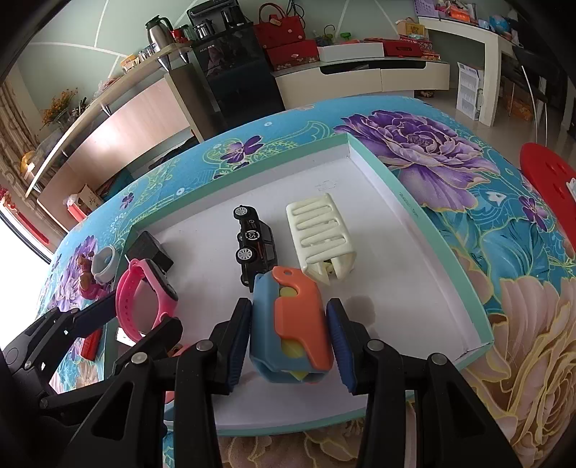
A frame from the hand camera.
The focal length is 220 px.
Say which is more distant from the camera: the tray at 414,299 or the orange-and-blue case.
the tray
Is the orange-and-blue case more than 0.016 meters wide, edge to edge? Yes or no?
yes
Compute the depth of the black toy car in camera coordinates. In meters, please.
0.151 meters
